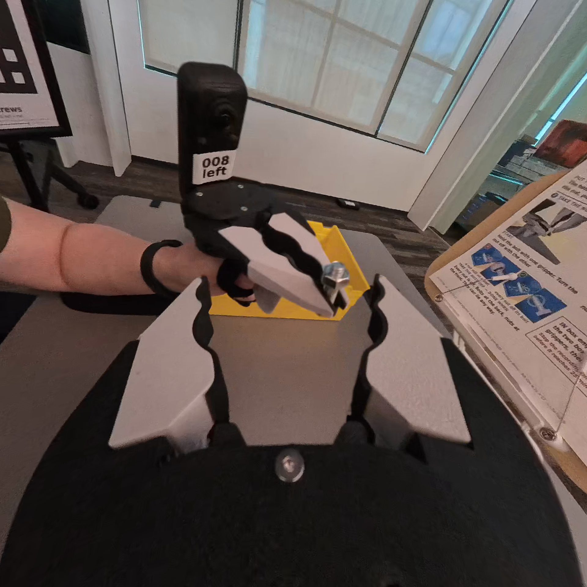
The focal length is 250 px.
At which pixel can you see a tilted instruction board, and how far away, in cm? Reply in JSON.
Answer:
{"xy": [524, 286], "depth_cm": 31.4}

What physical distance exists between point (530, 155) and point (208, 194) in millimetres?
3977

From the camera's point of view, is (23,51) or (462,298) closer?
(462,298)

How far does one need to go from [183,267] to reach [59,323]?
239 mm

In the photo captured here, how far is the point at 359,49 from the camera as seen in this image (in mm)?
2228

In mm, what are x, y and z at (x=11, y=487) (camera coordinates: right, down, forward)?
(-255, 176, 223)

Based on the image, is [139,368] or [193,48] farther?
[193,48]

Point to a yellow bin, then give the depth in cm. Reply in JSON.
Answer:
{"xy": [348, 254], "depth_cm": 48.9}

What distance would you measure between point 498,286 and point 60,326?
0.603 m

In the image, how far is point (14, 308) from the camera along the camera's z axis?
1.436 feet

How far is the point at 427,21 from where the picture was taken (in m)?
2.185

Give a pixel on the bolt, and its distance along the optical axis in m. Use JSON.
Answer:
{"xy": [336, 280], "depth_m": 0.145}

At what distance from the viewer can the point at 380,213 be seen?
3270 mm

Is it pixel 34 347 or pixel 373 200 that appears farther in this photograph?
pixel 373 200

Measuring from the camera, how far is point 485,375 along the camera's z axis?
486 millimetres

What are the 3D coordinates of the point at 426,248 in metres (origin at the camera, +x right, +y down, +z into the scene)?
(1.533, -0.518, 2.830)

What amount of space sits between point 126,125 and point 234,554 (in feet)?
9.926

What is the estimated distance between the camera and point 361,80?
2384mm

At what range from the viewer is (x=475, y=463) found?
0.176ft

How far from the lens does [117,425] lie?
6.1 centimetres
